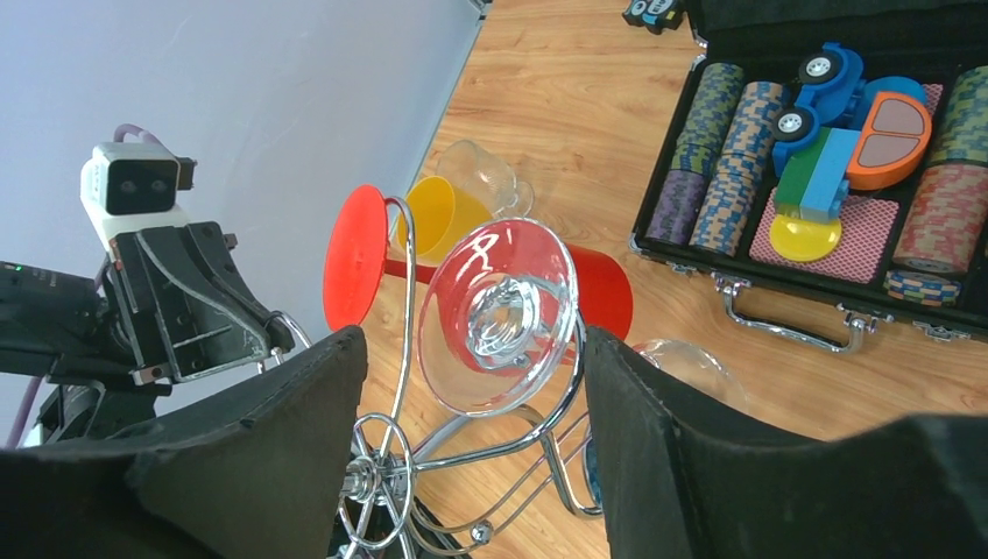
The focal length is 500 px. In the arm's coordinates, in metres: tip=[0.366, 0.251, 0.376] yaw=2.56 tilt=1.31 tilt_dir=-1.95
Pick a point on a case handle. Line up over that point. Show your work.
Case handle: at (862, 323)
Going straight down, the gripper lands at: (505, 347)
Error right in the picture ≈ 0.087 m
Error up in the picture ≈ 0.059 m
Picture right, in the arm's axes = (cos(yaw), sin(yaw)) = (cos(2.56), sin(2.56)) = (-0.836, 0.549)
Picture up, in the arm's axes = (-sin(yaw), cos(yaw)) = (-0.549, -0.836)
Move = error right × picture right + error up × picture up = 0.087 × (-0.836, 0.549) + 0.059 × (-0.549, -0.836) = (-0.105, -0.002) m
Goal = tip + move = (0.366, 0.251) + (-0.105, -0.002) = (0.261, 0.249) m
Distance to move = √((-0.105)² + (-0.002)²) = 0.105 m
Already lined up (within 0.02 m)? 0.105 ≥ 0.02, so no
